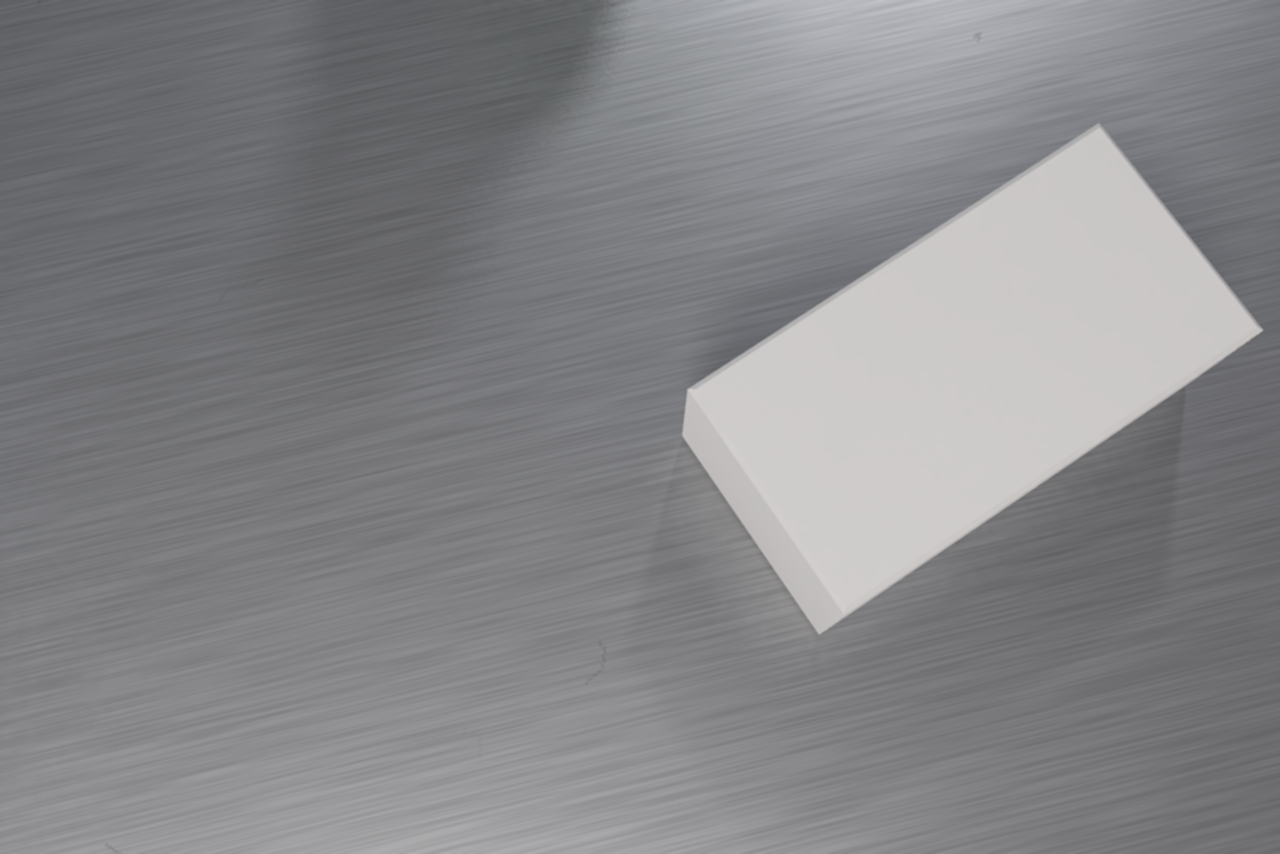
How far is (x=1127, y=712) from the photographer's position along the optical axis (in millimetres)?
234

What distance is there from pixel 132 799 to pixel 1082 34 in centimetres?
20.4

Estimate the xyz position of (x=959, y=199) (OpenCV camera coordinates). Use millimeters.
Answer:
(54, -39, 254)

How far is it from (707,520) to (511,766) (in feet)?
0.163

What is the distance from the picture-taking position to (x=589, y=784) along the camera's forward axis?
23.2cm

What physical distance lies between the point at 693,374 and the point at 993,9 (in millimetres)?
85

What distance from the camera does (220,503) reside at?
0.794ft

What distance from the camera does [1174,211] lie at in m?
0.253

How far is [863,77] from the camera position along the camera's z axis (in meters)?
0.259

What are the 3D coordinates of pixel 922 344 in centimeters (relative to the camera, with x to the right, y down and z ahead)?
(4.1, -1.2, 21.5)

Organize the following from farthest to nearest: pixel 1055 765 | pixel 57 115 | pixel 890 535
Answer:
1. pixel 57 115
2. pixel 1055 765
3. pixel 890 535

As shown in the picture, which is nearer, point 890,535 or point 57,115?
point 890,535

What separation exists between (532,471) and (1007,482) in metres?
0.077

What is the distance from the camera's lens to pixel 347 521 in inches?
9.50

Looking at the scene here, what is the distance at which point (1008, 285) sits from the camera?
0.217 metres

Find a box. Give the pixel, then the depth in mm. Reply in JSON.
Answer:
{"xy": [960, 375], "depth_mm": 213}

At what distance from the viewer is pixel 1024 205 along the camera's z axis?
21.9 centimetres

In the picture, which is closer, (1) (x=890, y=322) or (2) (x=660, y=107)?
(1) (x=890, y=322)
